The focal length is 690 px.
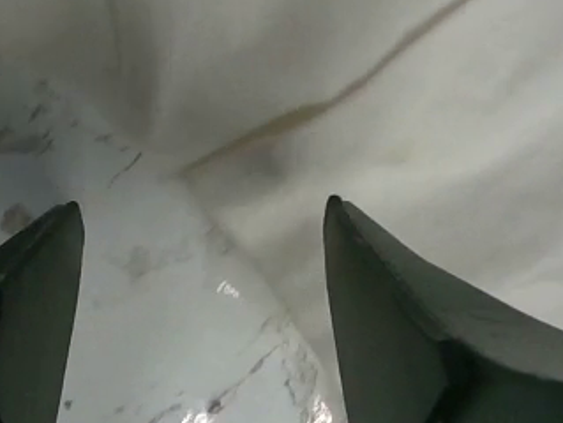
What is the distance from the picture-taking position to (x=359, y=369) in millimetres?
121

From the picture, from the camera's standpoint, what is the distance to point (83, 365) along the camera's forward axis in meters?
0.169

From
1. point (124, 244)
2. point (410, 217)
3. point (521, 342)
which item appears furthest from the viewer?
point (410, 217)

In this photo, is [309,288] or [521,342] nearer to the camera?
[521,342]

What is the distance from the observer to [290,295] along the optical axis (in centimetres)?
20.0

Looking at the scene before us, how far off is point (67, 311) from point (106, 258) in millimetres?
30

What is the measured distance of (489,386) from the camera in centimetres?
6.6

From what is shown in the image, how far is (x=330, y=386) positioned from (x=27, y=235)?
0.131m

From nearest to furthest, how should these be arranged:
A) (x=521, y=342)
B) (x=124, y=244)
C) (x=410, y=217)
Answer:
1. (x=521, y=342)
2. (x=124, y=244)
3. (x=410, y=217)

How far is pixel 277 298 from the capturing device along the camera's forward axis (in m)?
0.198

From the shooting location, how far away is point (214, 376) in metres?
0.195

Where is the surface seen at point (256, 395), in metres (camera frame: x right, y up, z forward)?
(-0.008, -0.053, 0.207)

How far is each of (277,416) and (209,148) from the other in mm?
94

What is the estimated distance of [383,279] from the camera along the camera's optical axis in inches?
4.08

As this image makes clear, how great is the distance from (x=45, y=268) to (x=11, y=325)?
0.064 feet

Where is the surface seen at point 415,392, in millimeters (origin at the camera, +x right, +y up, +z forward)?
(16, -22, 88)

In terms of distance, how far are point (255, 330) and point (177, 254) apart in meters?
0.038

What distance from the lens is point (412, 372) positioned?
3.52 inches

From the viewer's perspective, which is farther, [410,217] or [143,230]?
[410,217]

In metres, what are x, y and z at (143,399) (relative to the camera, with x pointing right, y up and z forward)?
(-0.036, -0.049, 0.184)

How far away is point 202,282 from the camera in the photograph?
18.0cm

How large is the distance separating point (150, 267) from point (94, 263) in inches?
0.59
